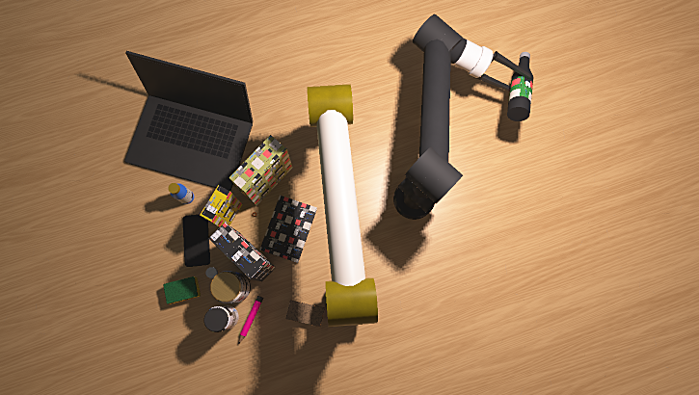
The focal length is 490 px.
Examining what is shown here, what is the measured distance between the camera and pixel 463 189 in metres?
1.513

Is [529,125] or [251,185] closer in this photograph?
[251,185]

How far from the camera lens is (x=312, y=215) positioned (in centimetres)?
146.5

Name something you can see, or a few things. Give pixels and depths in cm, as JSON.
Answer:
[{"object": "book", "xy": [288, 228], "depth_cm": 145.5}, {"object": "box", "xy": [242, 252], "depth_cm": 123.6}, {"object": "bottle", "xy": [180, 193], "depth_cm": 137.5}, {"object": "sponge", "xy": [181, 290], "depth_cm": 138.5}]

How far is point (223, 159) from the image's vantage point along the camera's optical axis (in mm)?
1493

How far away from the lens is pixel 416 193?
127.8 cm

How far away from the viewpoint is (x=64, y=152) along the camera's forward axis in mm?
1492

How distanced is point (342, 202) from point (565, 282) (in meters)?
0.803

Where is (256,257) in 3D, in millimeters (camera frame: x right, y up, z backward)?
(-236, -154, -1234)

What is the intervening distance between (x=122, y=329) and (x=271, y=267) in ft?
1.560

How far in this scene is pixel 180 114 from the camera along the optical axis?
1516mm

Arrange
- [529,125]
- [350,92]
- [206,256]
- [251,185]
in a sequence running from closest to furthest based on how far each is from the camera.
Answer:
[350,92] → [251,185] → [206,256] → [529,125]

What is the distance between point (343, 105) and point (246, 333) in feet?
2.340

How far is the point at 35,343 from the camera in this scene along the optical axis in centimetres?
137.7

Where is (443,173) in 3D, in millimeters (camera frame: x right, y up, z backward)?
(217, 55, -1136)

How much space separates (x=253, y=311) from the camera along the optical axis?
1.398m

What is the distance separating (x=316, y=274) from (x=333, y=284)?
0.421m
